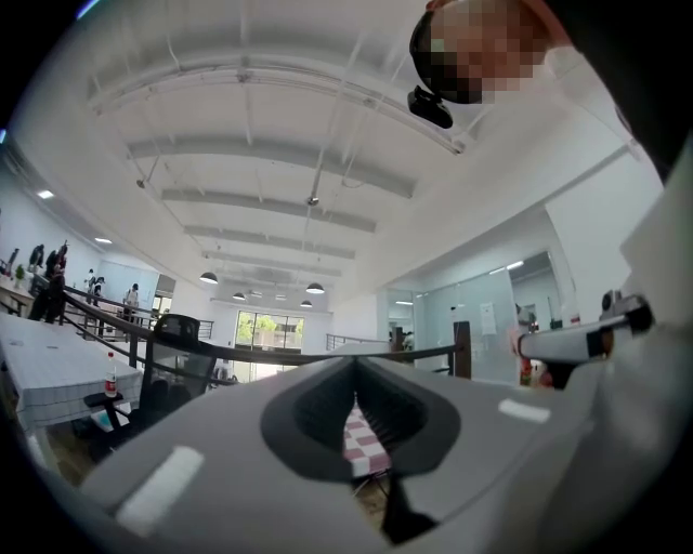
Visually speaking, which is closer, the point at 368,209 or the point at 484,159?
the point at 484,159

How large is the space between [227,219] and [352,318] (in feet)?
15.12

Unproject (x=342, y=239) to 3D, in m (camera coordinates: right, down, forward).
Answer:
(-0.220, -1.052, 4.542)

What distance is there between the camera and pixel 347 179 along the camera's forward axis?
2425mm

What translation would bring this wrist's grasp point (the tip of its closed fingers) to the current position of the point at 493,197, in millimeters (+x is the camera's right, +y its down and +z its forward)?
(1577, -937, 1254)

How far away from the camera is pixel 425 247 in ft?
8.04

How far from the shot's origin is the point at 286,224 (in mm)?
3901

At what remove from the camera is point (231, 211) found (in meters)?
3.26

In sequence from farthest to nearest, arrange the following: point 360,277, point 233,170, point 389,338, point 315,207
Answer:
point 360,277 > point 389,338 > point 315,207 > point 233,170

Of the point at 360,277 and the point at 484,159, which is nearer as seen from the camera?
the point at 484,159

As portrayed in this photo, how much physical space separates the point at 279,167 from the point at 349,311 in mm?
4457

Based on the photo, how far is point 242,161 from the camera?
2.12 metres

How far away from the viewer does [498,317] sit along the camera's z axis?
8.450 feet

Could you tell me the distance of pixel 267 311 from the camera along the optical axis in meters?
5.73

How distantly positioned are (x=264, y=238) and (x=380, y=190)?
348.4 centimetres

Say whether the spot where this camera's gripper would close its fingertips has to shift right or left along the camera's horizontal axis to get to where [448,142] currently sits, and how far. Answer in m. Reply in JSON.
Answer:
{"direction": "right", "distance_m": 1.218}

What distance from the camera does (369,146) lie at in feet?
6.53

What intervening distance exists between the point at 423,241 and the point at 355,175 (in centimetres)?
152.5

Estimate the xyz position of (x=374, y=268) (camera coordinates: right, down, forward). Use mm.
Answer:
(580, -193, 3969)

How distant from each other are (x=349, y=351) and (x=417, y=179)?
3.16 m

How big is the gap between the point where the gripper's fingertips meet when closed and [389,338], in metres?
4.25

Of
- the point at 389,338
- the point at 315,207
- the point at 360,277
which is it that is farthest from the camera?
the point at 360,277

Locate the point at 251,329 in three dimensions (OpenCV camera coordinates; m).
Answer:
(-3.649, 1.957, 5.350)

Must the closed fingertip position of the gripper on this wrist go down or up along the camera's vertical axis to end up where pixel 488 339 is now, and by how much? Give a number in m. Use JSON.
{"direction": "down", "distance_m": 1.253}

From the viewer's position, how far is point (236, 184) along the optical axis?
2606 millimetres

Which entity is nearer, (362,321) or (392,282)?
(392,282)

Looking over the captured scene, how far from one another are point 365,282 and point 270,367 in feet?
18.04
